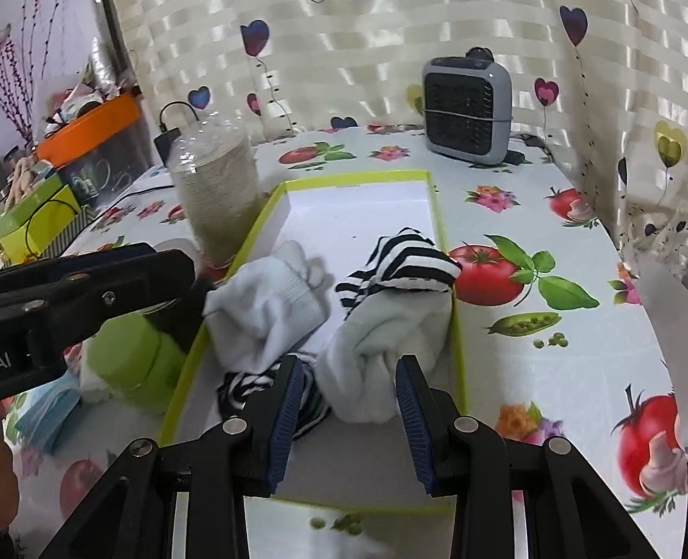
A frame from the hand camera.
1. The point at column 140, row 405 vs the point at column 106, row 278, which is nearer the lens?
the point at column 106, row 278
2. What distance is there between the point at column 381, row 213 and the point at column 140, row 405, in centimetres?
~26.2 centimetres
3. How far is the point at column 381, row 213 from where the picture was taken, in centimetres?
~30.4 centimetres
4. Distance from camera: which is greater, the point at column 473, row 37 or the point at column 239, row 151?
the point at column 473, row 37
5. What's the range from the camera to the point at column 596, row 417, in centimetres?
~12.9 centimetres
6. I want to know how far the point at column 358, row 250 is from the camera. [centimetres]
~26.9 centimetres
